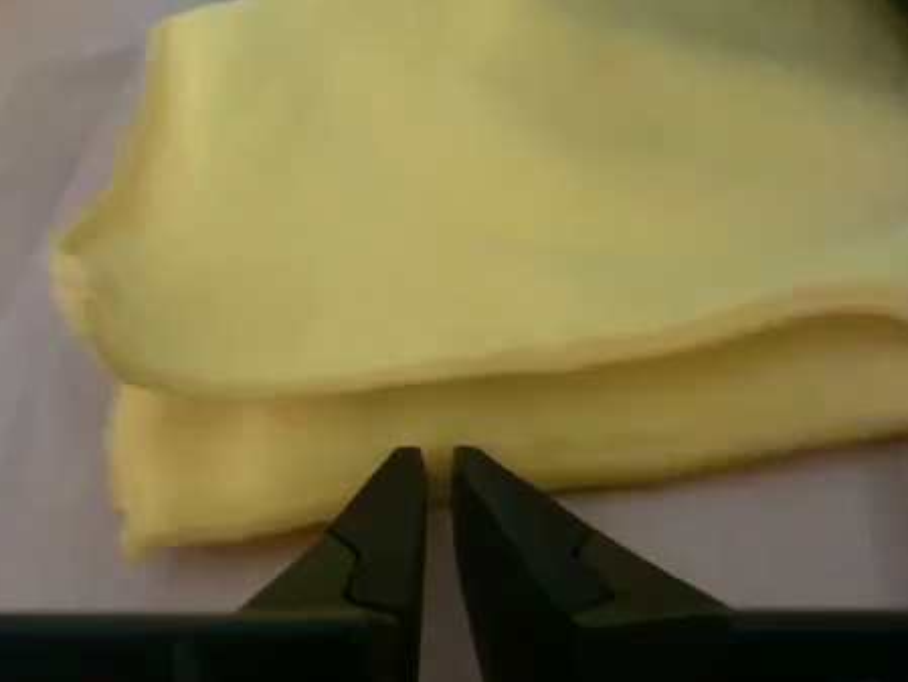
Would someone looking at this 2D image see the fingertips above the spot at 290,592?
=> Yes.
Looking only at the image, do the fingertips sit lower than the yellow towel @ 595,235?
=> Yes.
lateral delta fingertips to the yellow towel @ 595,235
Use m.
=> Roughly 0.032 m right for the yellow towel @ 595,235.
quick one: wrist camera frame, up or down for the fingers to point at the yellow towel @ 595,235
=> Direction: up.
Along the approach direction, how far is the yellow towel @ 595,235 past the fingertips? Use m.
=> The yellow towel @ 595,235: 0.030 m.
